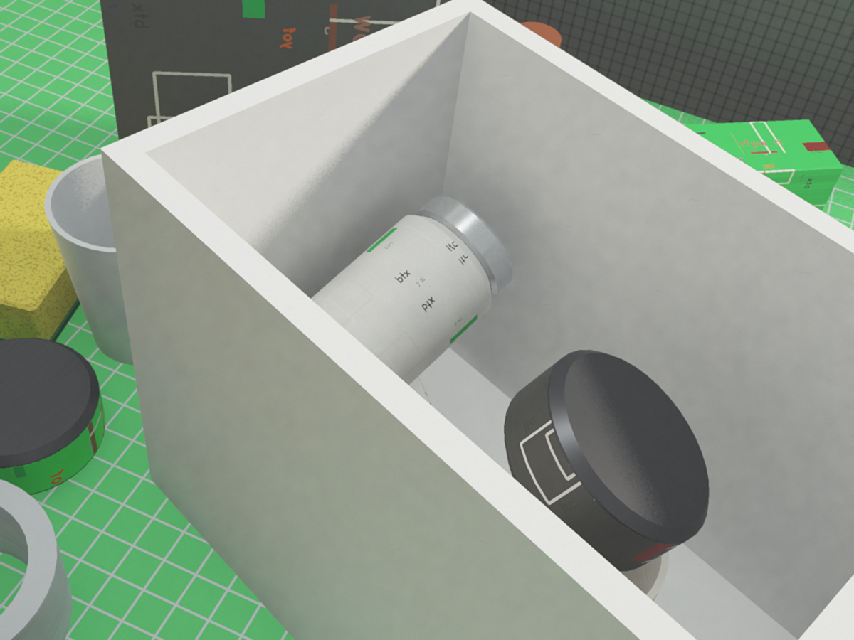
The distance between the lens and pixel (374,397) is 32.4 centimeters.
Of pixel (46,240) and the can located at (608,457), the one sitting further away is pixel (46,240).
From the viewpoint, pixel (224,540) is farther than pixel (206,134) by approximately 9.7 centimeters.
From where the picture was taken, pixel (722,259) is about 44.4 centimeters away.
The distance from pixel (722,259) to the can located at (608,457) is 11.3 centimeters.
The z-distance from the camera to pixel (800,486) is 47.3 centimeters.
Pixel (253,239) lies at roughly 47.1 centimeters from the camera.
